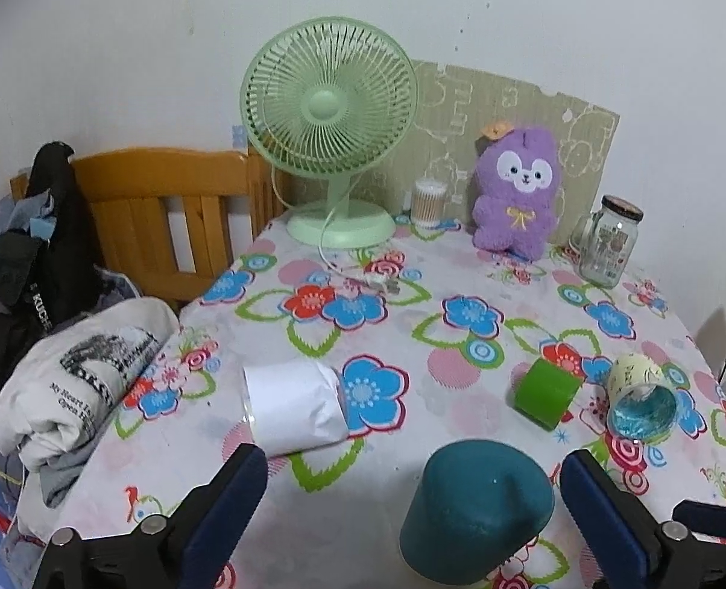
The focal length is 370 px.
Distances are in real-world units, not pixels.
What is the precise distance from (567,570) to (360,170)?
1.622 ft

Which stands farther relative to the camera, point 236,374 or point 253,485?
point 236,374

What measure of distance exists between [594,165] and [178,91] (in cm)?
81.2

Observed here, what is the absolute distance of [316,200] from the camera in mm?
702

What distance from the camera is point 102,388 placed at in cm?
40.7

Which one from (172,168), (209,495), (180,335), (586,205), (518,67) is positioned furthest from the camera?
(172,168)

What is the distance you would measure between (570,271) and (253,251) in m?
0.510

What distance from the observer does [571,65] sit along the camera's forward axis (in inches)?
18.54

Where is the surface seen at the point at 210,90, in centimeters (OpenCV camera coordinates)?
(-30.7, -40.5, 60.3)

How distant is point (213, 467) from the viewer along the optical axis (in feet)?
0.825

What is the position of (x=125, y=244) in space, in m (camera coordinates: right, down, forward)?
(-0.599, -0.143, 0.790)

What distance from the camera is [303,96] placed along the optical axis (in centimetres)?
39.7

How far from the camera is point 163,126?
651 mm

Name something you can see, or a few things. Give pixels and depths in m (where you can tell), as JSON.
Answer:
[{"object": "purple plush toy", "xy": [520, 194], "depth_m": 0.528}, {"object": "teal cup", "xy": [477, 509], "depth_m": 0.131}, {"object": "green desk fan", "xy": [331, 126], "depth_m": 0.417}, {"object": "cotton swab tub", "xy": [429, 202], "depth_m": 0.620}, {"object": "glass jar", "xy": [609, 248]}]

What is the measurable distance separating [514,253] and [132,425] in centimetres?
58.4

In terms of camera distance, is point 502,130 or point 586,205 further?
point 586,205

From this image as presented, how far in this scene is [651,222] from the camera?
574 mm

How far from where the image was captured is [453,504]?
135 mm
